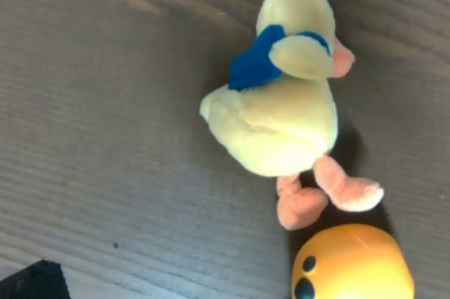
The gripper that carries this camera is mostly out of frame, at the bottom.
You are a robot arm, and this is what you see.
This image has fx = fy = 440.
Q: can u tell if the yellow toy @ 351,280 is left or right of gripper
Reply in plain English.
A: To reach the yellow toy @ 351,280, the hand has to go right.
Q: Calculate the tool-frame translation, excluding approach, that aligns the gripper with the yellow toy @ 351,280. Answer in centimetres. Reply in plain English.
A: The in-plane displacement from the gripper axis to the yellow toy @ 351,280 amounts to 4.4cm to the right and 9.1cm down.
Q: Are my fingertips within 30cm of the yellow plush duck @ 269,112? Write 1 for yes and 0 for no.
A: 1
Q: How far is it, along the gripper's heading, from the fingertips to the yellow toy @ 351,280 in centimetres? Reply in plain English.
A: Along the gripper's pointing direction, the yellow toy @ 351,280 lies ahead of the fingertips by 9.3cm.
